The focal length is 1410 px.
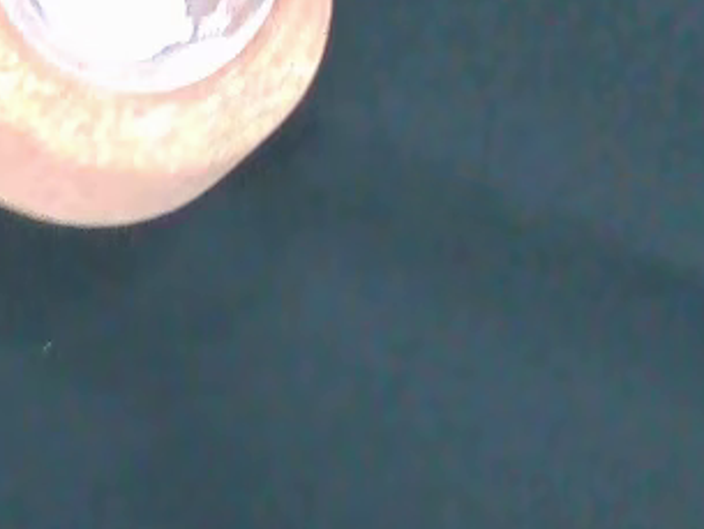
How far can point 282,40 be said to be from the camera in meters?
0.224

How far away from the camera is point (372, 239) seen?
0.913 ft

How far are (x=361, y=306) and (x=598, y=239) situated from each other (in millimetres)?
59

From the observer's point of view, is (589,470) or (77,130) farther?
(589,470)

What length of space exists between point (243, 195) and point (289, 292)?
0.81 inches

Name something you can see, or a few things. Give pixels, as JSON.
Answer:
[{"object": "cork ring", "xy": [86, 51]}]

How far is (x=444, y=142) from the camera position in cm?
29.2

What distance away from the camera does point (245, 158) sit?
0.887ft

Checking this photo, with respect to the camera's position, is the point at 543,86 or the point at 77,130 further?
the point at 543,86

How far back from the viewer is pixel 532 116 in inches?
11.93

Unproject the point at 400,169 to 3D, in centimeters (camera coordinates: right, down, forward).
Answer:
(1.0, -1.9, 28.5)

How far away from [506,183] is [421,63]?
3.0 cm

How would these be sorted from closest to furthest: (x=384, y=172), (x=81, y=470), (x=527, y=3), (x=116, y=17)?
1. (x=116, y=17)
2. (x=81, y=470)
3. (x=384, y=172)
4. (x=527, y=3)

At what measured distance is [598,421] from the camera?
290mm

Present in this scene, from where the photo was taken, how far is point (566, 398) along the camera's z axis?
11.33 inches

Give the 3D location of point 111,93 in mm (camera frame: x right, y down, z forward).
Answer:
(-36, -26, 212)

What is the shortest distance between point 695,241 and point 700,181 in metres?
0.014

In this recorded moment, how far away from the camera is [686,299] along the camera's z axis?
0.308 meters
